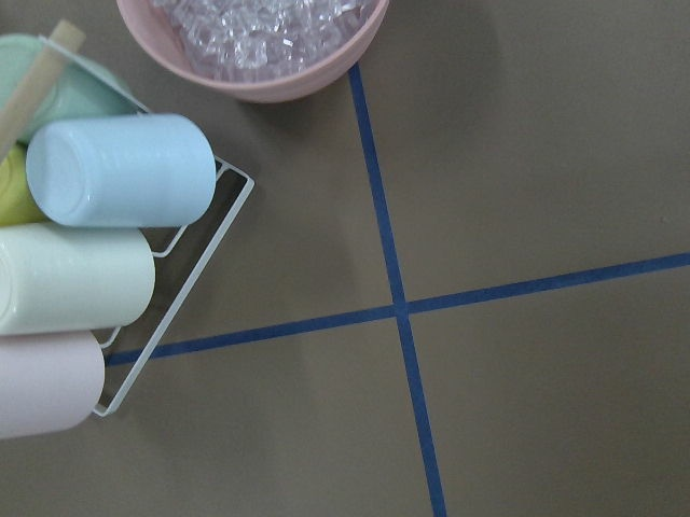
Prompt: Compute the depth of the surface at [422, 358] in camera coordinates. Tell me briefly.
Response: The surface at [422, 358] sits about 0.377 metres away.

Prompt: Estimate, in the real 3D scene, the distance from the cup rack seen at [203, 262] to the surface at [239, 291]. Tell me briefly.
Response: Looks like 0.037 metres.

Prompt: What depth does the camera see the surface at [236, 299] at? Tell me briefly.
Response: The depth is 0.395 metres.

